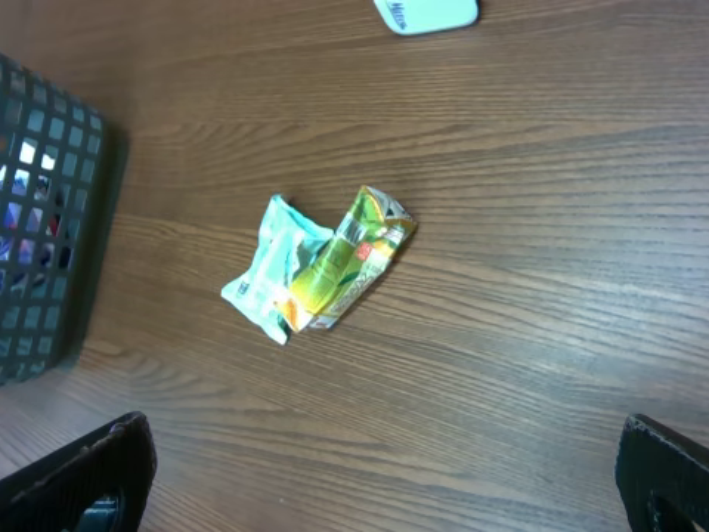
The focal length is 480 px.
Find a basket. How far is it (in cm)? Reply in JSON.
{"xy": [21, 155], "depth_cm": 51.2}
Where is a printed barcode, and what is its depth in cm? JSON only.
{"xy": [349, 229], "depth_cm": 38.4}
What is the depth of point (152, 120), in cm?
62.4
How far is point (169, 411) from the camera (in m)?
0.527
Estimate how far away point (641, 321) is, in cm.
33.3
